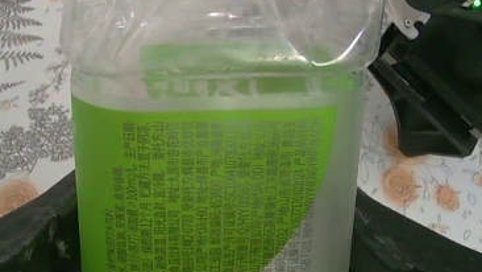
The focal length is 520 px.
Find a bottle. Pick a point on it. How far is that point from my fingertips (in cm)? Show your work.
Where the fingertips would meet: at (210, 168), depth ~ 14.9 cm
Bottle: at (220, 25), depth ~ 7.6 cm
Ahead = object depth - fingertip depth = 7.6 - 14.9 = -7.3 cm
Right of the fingertips ~ 0.1 cm
Down from the fingertips ~ -3.0 cm
Total distance = sqrt(ahead**2 + right**2 + down**2) = sqrt((-7.3)**2 + 0.1**2 + (-3.0)**2) = 7.9 cm
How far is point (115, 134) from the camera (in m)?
0.080
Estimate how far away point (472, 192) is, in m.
0.419
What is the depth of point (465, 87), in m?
0.336
